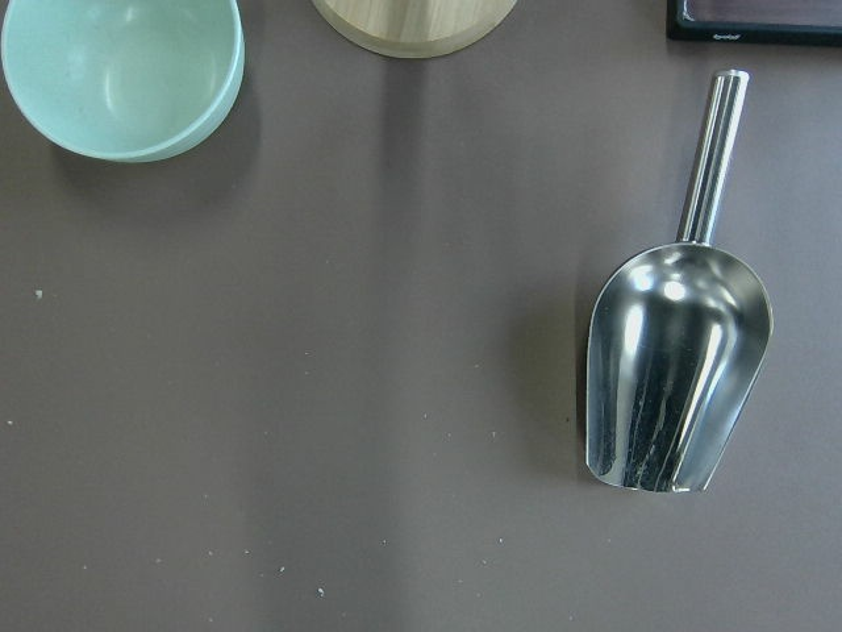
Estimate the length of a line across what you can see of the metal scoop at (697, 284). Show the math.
Physical span: about 8.0 cm
Opposite edges: (628, 261), (770, 310)
Apparent span = sqrt((770 - 628)^2 + (310 - 261)^2) = 150 px
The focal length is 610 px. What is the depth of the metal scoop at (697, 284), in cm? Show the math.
Depth = focal length * physical span / apparent span = 610 * 8.0 / 150 = 32.5 cm
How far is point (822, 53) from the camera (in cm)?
37.7
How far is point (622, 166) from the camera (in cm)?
37.8
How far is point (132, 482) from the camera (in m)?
0.377
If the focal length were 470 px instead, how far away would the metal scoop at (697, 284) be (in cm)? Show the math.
Depth = focal length * physical span / apparent span = 470 * 8.0 / 150 = 25.1 cm
